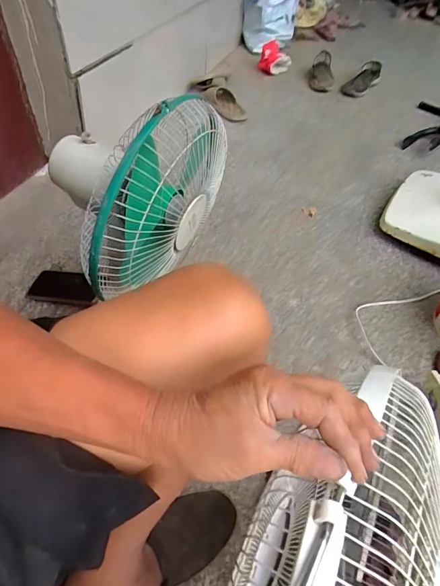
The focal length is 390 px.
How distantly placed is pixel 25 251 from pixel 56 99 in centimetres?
40.5

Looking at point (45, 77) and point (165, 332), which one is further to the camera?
point (45, 77)

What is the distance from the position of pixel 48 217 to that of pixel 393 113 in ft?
4.00

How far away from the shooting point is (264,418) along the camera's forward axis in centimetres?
23.5

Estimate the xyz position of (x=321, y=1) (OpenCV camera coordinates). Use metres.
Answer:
(0.482, -1.393, 1.878)

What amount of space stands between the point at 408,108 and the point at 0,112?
4.309ft

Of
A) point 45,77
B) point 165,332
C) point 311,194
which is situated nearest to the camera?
point 165,332

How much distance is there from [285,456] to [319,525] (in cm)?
3.9

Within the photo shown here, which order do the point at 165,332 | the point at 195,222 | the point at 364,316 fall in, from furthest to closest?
the point at 364,316
the point at 195,222
the point at 165,332

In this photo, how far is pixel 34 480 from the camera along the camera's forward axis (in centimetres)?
29.9

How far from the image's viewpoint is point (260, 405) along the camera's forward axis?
0.23 meters

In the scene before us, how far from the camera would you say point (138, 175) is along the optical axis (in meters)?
0.46

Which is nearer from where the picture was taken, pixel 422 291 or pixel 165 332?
pixel 165 332

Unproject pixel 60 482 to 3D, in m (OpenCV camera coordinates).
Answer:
(-0.122, 0.146, 0.303)

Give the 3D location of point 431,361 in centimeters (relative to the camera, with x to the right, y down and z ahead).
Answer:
(41.8, 13.6, 77.8)

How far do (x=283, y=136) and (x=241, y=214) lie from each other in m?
0.41

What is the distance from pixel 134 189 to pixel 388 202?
0.81 metres

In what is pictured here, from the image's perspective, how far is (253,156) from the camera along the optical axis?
4.108 feet

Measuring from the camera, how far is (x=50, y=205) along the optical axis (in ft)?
3.51

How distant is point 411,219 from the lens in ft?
3.21

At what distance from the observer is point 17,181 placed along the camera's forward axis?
1071 mm

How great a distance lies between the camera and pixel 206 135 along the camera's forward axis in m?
0.51

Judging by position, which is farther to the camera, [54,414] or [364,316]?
[364,316]
